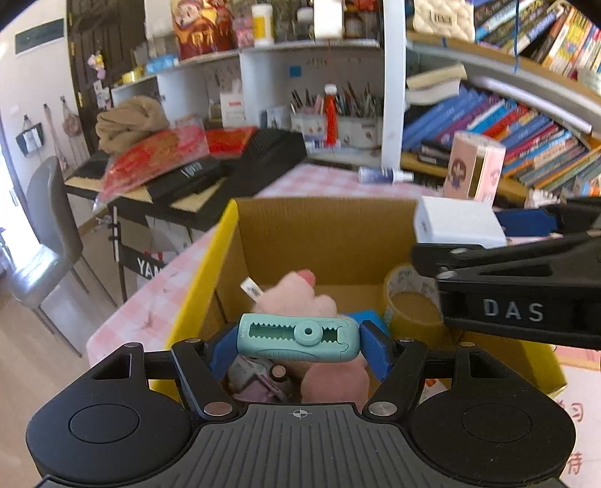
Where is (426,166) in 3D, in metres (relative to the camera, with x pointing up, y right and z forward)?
(0.197, 0.265, 0.535)

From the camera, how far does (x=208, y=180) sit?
519 millimetres

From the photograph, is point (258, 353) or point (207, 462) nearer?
point (207, 462)

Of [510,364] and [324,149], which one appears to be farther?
[324,149]

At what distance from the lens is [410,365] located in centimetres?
7.9

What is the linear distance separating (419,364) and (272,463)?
0.056m

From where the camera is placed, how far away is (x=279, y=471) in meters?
0.041

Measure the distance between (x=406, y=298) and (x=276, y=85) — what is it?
76.4 centimetres

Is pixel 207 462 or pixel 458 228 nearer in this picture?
pixel 207 462

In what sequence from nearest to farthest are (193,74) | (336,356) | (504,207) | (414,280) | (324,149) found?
(336,356)
(414,280)
(504,207)
(324,149)
(193,74)

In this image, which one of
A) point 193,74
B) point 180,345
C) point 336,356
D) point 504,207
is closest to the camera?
point 180,345

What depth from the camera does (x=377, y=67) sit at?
0.655 m

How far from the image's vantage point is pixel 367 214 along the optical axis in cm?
26.9

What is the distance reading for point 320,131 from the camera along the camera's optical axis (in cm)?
73.1

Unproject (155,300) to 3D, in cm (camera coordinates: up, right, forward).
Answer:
(-5.3, -18.7, 32.0)

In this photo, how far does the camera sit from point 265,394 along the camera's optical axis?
0.644 ft

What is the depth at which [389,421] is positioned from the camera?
0.055 metres

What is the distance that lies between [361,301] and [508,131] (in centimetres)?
51.9

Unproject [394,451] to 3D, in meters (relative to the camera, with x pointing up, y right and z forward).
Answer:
(-0.039, 0.019, 0.045)

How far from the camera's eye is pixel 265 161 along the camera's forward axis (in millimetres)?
561

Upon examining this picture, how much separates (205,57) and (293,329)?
0.837m

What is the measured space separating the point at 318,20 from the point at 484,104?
0.384 meters

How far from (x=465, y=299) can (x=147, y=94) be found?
129.0cm
